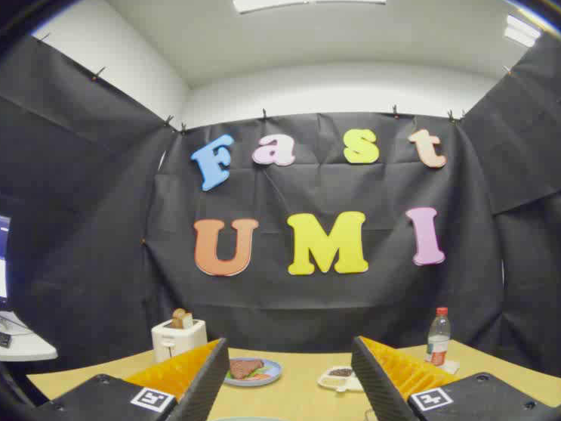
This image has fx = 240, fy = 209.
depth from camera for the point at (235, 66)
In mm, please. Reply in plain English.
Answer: The camera is separated from the point at (235, 66) by 1715 mm.
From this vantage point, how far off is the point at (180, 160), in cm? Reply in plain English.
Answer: The range from the camera to the point at (180, 160) is 133.1 cm.
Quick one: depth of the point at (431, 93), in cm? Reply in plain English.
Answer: In camera coordinates, the point at (431, 93) has a depth of 126.6 cm.
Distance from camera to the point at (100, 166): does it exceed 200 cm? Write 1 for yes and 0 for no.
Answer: 0
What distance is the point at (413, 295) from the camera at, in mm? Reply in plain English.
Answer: The distance between the lens and the point at (413, 295) is 879 mm.
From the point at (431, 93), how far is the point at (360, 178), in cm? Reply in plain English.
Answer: The real-world distance between the point at (431, 93) and the point at (360, 178) is approximately 104.2 cm.
